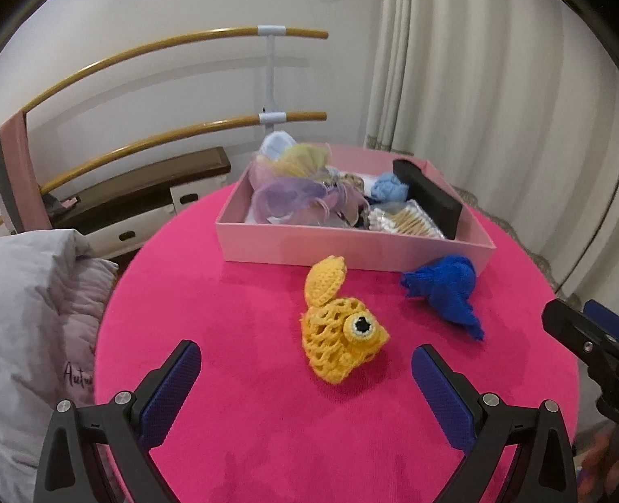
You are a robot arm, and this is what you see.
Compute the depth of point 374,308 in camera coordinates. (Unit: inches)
9.3 in
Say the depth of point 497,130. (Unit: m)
0.784 m
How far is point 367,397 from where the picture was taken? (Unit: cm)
17.0 cm
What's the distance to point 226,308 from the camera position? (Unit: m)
0.227 m
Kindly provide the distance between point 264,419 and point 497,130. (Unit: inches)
48.8 in
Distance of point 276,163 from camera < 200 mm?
no
